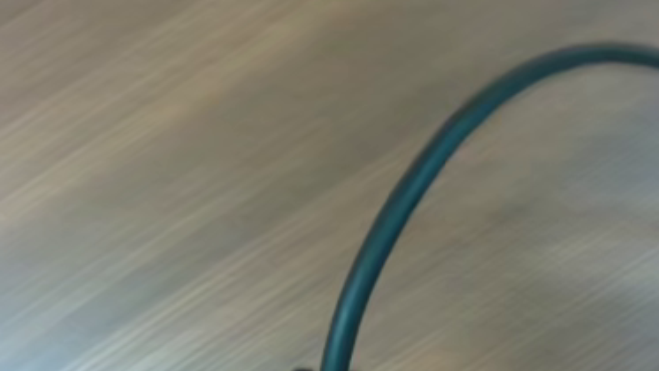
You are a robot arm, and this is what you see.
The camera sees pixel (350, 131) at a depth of 19 centimetres.
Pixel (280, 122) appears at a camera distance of 19 centimetres.
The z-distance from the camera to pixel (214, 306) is 18 centimetres.
